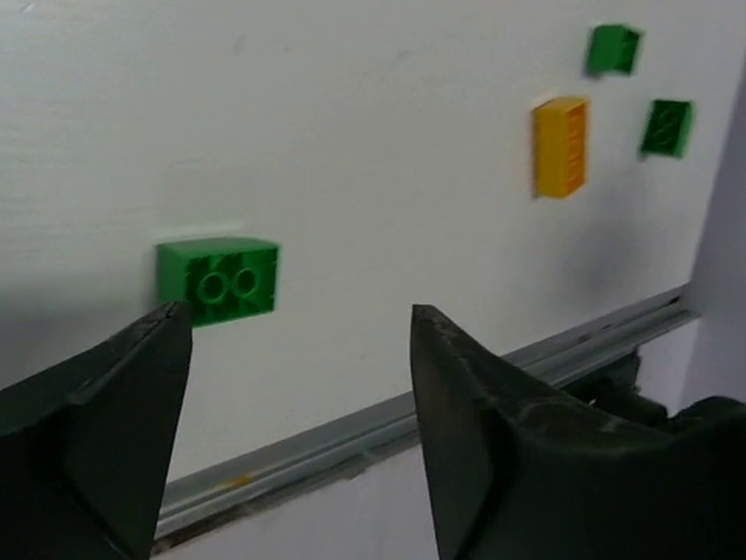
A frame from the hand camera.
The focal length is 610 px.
> Given a maximum fingertip travel of 10 inches, is the green lego at x=223, y=274 within reach of the gripper?
Yep
> So, is the small green brick at x=612, y=51 currently left of my fingers?
Nope
> If the robot picked up the green lego at x=223, y=274 and set it down at the small green brick at x=612, y=51, would the object move farther from the camera or closer to the camera?
Farther
